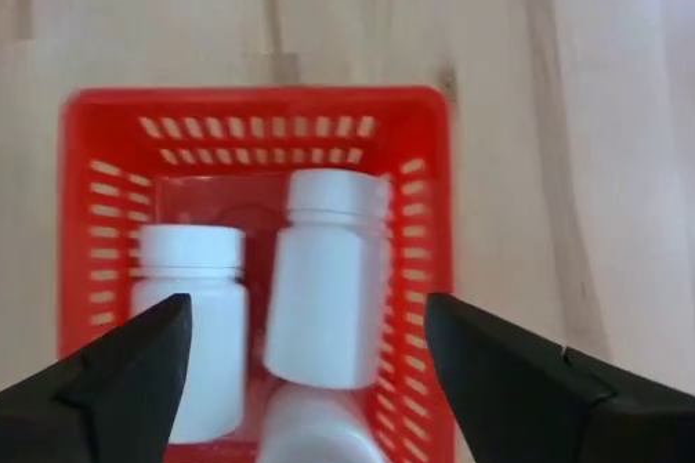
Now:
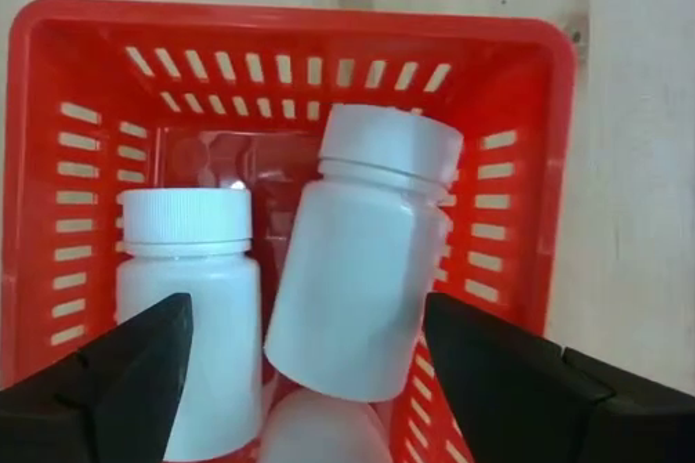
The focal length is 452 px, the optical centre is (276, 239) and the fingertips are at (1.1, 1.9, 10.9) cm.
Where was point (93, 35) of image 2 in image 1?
[119, 111]
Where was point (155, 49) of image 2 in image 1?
[163, 118]
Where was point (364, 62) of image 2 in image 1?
[312, 118]
